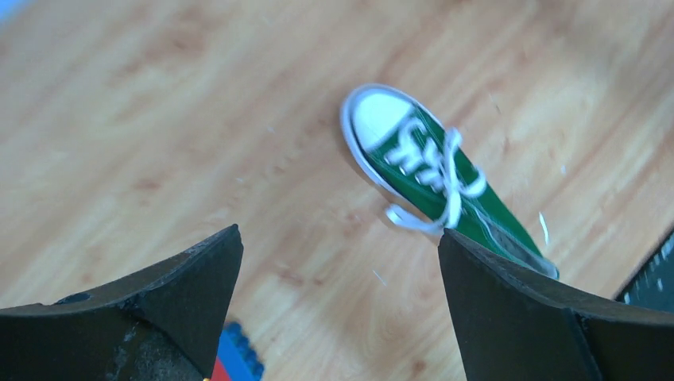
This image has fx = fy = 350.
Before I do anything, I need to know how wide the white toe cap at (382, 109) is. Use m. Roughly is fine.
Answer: approximately 0.05 meters
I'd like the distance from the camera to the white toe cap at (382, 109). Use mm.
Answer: approximately 344 millimeters
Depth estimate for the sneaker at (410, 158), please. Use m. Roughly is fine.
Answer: approximately 0.33 meters
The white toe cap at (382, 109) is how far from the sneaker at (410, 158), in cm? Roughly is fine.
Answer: approximately 6 centimeters
